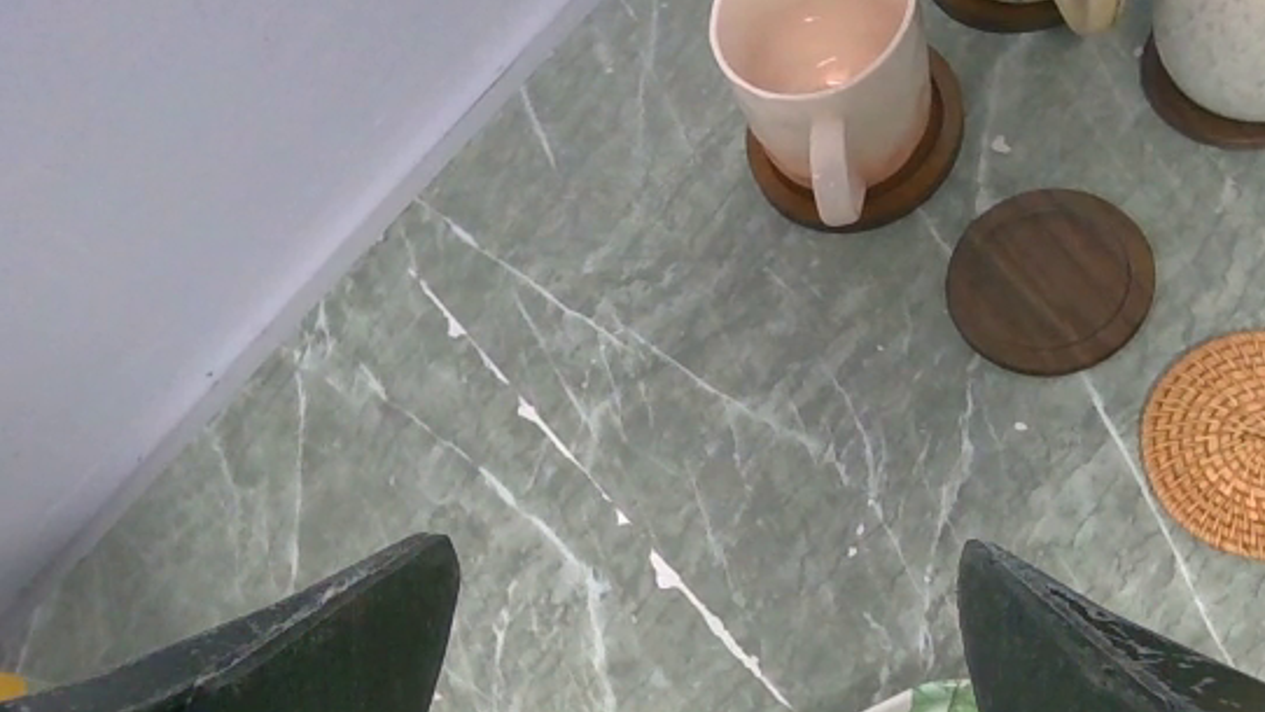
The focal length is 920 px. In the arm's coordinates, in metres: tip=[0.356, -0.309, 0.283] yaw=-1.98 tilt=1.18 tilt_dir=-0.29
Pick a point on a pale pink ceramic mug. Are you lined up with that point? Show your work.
Pale pink ceramic mug: pixel (818, 33)
Going straight down, the gripper lands at: (931, 662)
Offset right in the image: about -0.030 m
Offset up in the image: about 0.288 m
Image right, in the arm's axes = (cos(yaw), sin(yaw)) = (cos(-1.98), sin(-1.98)) = (-0.398, -0.917)
Image up, in the arm's axes = (-sin(yaw), cos(yaw)) = (0.917, -0.398)
Move = offset right * image right + offset up * image up = -0.030 * (-0.398, -0.917) + 0.288 * (0.917, -0.398) = (0.276, -0.087) m
Target = tip + move = (0.356, -0.309) + (0.276, -0.087) = (0.632, -0.396) m
Distance to move = sqrt(0.276^2 + (-0.087)^2) = 0.289 m
Lined up (within 0.02 m)? 0.289 >= 0.02, so no
